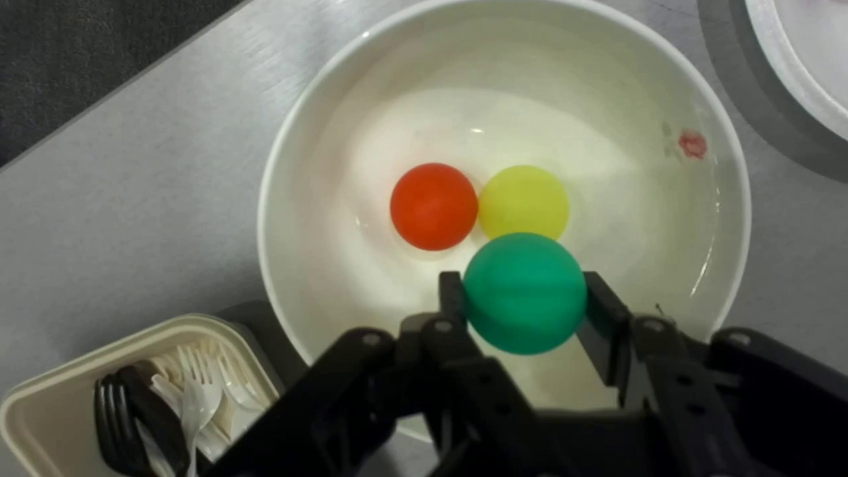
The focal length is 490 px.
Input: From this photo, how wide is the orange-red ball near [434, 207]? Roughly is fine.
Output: Best guess: 4 centimetres.
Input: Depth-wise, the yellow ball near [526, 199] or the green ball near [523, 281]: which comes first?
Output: Closer: the green ball
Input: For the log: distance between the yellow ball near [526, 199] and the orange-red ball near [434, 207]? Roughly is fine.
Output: Best guess: 4 centimetres.
